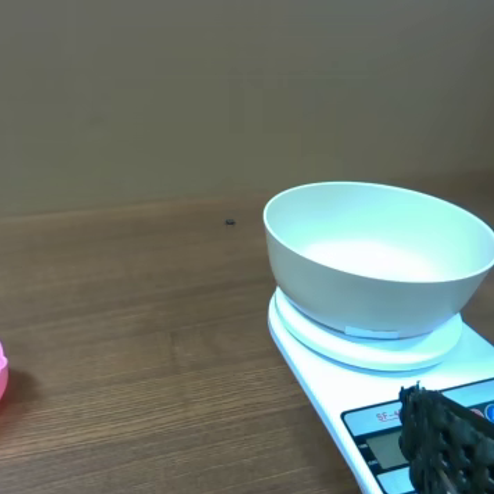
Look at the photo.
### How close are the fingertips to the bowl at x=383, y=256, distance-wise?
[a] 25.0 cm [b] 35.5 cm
[b]

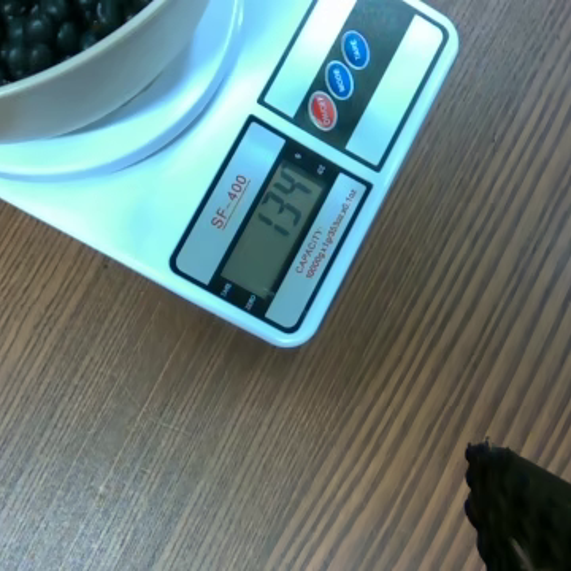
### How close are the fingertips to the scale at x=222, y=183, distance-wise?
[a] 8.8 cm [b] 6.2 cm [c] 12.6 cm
[c]

